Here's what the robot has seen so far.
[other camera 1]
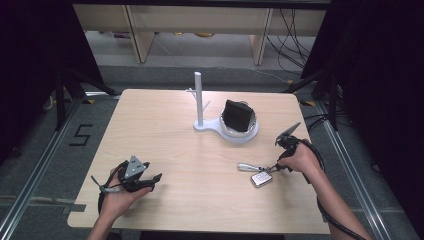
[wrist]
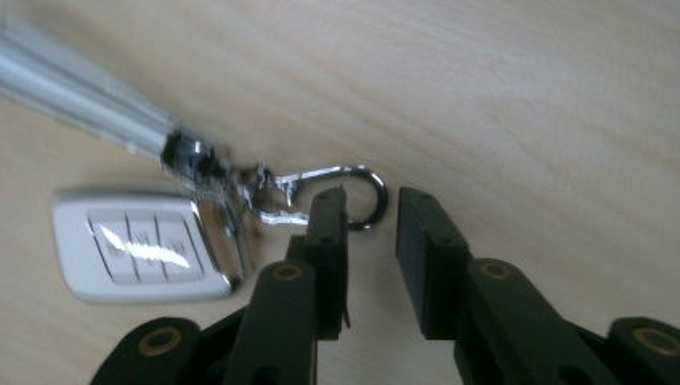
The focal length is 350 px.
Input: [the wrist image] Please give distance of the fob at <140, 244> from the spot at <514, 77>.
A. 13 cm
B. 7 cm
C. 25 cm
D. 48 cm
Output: A.
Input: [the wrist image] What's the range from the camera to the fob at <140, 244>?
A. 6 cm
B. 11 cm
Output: B.
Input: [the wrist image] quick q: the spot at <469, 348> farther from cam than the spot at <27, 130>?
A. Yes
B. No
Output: B.
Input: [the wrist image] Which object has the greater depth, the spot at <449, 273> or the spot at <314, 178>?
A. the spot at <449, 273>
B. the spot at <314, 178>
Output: B.
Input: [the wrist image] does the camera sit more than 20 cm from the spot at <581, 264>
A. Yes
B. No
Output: B.
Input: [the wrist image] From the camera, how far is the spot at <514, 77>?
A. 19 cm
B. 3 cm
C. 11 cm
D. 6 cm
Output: C.
